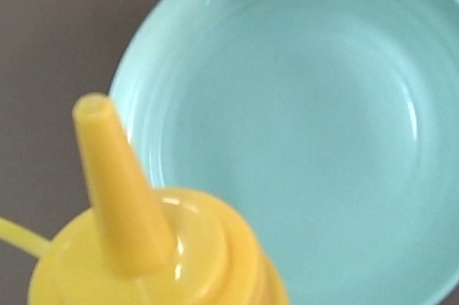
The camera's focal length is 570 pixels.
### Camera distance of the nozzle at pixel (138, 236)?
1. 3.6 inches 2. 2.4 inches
1

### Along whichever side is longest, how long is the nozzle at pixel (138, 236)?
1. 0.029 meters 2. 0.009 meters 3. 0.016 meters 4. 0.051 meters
1

